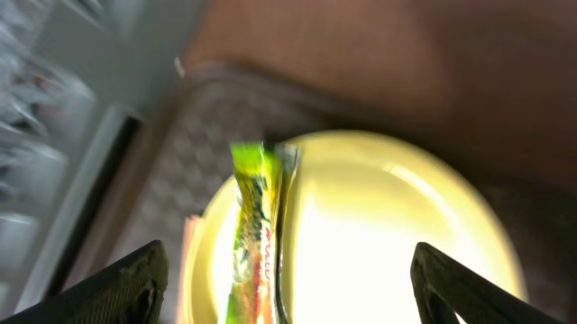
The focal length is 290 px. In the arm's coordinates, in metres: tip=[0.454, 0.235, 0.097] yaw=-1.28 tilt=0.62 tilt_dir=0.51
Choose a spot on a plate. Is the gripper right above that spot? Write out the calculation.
Plate: at (380, 199)
Going straight down, the gripper lands at: (309, 240)
Offset right in the image ≈ 0.045 m
Offset up in the image ≈ 0.026 m
Image right, in the arm's axes = (cos(yaw), sin(yaw)) = (cos(-1.28), sin(-1.28)) = (0.287, -0.958)
Image up, in the arm's axes = (-sin(yaw), cos(yaw)) = (0.958, 0.287)
Move = offset right · image right + offset up · image up = 0.045 · (0.287, -0.958) + 0.026 · (0.958, 0.287) = (0.038, -0.036) m
New position = tip + move = (0.454, 0.235) + (0.038, -0.036) = (0.492, 0.199) m
Distance to move = √(0.038² + (-0.036)²) = 0.052 m
Lined up (within 0.02 m)? 0.052 ≥ 0.02, so no
